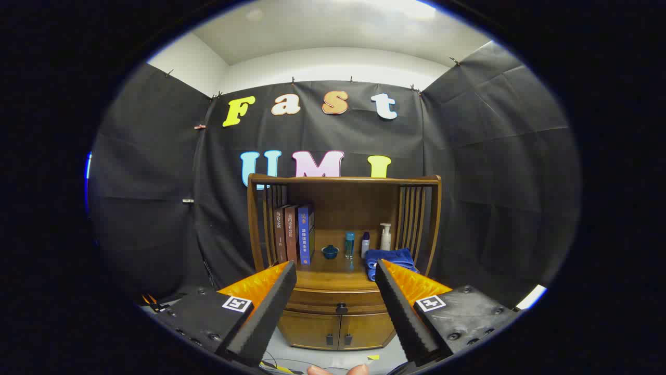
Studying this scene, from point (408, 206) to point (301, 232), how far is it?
0.480 metres

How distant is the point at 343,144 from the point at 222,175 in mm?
982

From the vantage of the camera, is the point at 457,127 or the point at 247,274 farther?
the point at 247,274

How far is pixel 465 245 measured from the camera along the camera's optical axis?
32.97 inches

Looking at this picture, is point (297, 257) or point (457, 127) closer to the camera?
point (297, 257)

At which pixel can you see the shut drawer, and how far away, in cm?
(338, 300), 45.1 cm

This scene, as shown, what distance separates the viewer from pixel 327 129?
113.8 centimetres

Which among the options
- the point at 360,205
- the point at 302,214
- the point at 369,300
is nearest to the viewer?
the point at 369,300

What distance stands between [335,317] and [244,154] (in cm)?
132.1

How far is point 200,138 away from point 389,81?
187.2 cm

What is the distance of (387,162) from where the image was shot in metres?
1.128

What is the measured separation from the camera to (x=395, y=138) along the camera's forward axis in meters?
1.137

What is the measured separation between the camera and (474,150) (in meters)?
0.778

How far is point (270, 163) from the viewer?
1.151m

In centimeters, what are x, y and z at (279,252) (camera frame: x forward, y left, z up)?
(62.7, 23.5, -27.2)

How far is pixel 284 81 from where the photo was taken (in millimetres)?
1206

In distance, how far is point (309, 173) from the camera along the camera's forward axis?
1129 millimetres

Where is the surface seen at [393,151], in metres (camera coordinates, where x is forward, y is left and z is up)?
(1.133, -0.398, 0.346)
